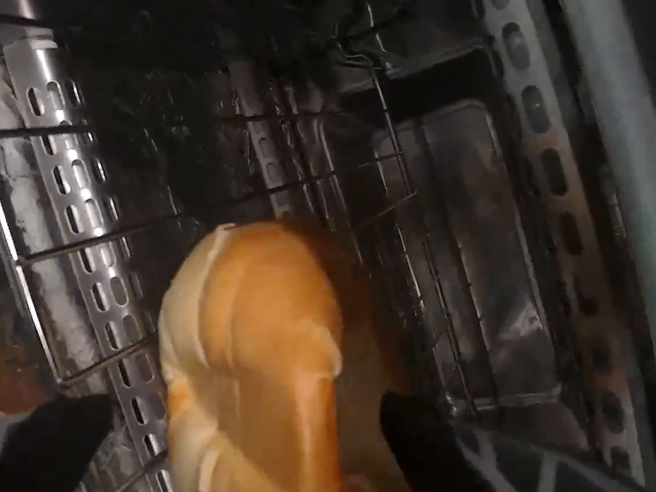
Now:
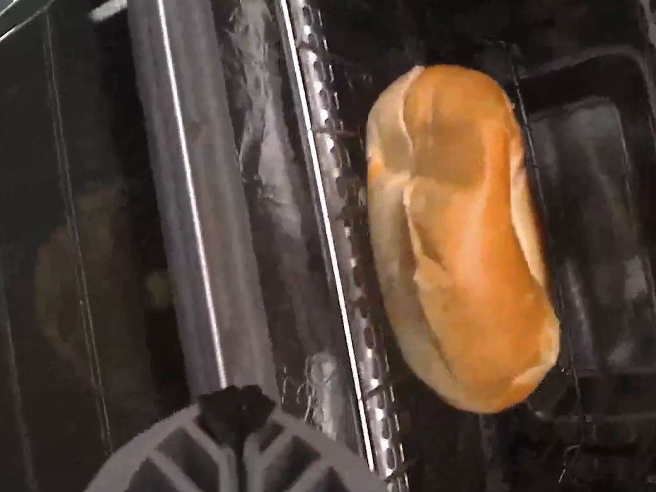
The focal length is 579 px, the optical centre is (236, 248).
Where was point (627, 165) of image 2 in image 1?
[505, 177]
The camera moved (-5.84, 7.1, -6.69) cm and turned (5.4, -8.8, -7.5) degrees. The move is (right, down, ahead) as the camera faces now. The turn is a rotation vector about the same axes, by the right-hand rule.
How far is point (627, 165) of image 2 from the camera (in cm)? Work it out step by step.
Match in image 1: (505, 177)
Lens distortion: too large to triangulate
Depth by eye: about 38.3 cm
